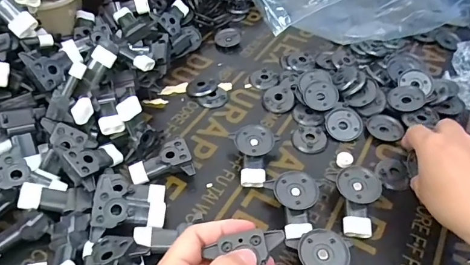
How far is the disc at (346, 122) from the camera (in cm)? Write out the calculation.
Opposite edges: (324, 125), (363, 125)
True span ≈ 4.8 cm
Apparent span = 363 - 324 = 39 px
Focal length ≈ 380 px
Depth = focal length * true span / apparent span = 380 * 4.8 / 39 = 46.8 cm
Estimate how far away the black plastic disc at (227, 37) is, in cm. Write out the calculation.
Opposite edges: (214, 37), (241, 37)
True span ≈ 4.3 cm
Apparent span = 241 - 214 = 27 px
Depth = focal length * true span / apparent span = 380 * 4.3 / 27 = 60.5 cm
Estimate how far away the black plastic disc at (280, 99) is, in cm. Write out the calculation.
Opposite edges: (262, 99), (294, 99)
True span ≈ 4.3 cm
Apparent span = 294 - 262 = 32 px
Depth = focal length * true span / apparent span = 380 * 4.3 / 32 = 51.1 cm
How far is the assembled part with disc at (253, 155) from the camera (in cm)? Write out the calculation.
Opposite edges: (254, 124), (254, 187)
True span ≈ 6.9 cm
Apparent span = 187 - 124 = 63 px
Depth = focal length * true span / apparent span = 380 * 6.9 / 63 = 41.6 cm
